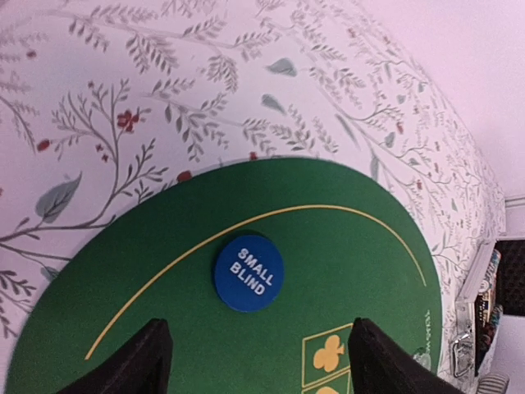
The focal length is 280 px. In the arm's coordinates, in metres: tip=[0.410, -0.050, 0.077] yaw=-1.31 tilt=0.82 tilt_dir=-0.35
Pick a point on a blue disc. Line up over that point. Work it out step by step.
Blue disc: at (250, 266)
Spot straight below the gripper: (199, 303)
Gap right in the picture ≈ 0.032 m
Gap up in the picture ≈ 0.022 m
Picture right, in the arm's axes = (cos(yaw), sin(yaw)) = (cos(-1.31), sin(-1.31)) = (0.258, -0.966)
Picture up, in the arm's axes = (-sin(yaw), cos(yaw)) = (0.966, 0.258)
Move = gap right × picture right + gap up × picture up = 0.032 × (0.258, -0.966) + 0.022 × (0.966, 0.258) = (0.030, -0.025) m
New position = tip + move = (0.410, -0.050) + (0.030, -0.025) = (0.440, -0.075) m
Length of the move = √(0.030² + (-0.025)²) = 0.039 m
Lined up before the move (within 0.02 m)? 0.039 ≥ 0.02, so no
